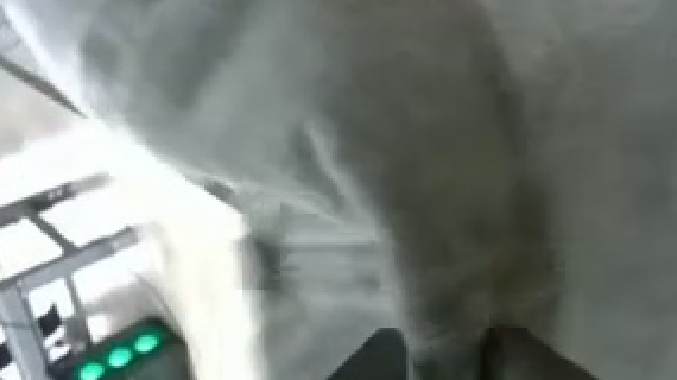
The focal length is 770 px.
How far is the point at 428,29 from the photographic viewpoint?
0.103m

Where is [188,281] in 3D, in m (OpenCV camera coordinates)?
(-0.534, 0.331, 2.789)

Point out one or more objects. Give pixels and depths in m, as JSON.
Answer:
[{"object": "grey hat", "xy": [614, 153], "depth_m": 0.110}]

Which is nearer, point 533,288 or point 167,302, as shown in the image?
point 533,288

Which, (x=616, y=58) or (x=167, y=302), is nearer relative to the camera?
(x=616, y=58)

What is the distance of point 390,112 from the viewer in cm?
9.7

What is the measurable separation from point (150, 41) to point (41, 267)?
349.0cm

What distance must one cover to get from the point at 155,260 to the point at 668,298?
291.5cm

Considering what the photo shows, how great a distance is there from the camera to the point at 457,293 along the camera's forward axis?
0.098 m

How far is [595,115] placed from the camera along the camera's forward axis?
0.109 meters

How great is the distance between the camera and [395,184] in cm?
9.5

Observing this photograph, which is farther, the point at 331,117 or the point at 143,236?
the point at 143,236

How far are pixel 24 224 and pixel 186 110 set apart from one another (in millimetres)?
3862

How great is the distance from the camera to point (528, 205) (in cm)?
10.6

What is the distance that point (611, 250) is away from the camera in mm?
113

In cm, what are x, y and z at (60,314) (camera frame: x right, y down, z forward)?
(-130.6, 59.2, 367.5)

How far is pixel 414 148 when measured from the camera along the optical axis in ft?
0.319
